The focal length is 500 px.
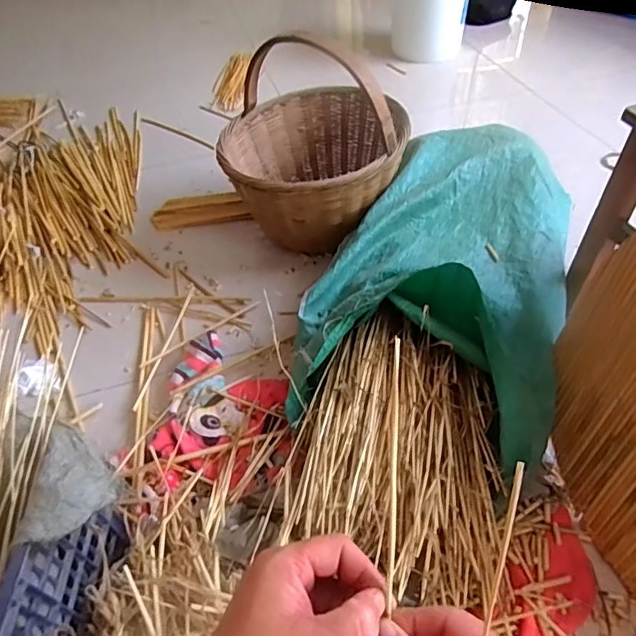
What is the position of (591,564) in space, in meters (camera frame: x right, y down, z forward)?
(0.389, 0.352, 0.719)

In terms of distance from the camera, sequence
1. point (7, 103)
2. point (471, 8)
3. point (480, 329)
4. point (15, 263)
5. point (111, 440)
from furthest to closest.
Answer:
point (471, 8)
point (7, 103)
point (15, 263)
point (111, 440)
point (480, 329)

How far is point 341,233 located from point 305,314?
0.297 meters

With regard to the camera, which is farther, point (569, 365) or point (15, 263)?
point (15, 263)

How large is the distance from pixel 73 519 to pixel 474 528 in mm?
508

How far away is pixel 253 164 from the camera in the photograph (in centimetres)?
127.2

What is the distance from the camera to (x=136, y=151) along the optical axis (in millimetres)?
1610

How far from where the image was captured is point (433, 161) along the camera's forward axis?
1109 mm

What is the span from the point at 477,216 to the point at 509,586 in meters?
0.658

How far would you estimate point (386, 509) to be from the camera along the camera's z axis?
0.692 metres

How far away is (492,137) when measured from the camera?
114.0 centimetres

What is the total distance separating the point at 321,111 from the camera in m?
1.290

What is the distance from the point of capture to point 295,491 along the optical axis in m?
0.708

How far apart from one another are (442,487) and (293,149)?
0.967 m

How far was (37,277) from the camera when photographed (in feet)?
4.026

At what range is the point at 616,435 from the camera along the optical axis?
69.6cm

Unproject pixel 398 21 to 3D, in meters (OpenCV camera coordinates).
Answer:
(0.293, -1.083, 1.839)

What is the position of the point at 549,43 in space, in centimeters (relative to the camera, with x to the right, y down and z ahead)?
(105.1, -124.5, 228.5)

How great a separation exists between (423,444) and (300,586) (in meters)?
0.476

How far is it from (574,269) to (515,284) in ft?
0.363

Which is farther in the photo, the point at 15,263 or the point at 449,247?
the point at 15,263

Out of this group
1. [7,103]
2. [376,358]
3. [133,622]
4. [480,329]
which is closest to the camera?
[133,622]

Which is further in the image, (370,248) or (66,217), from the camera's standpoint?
(66,217)
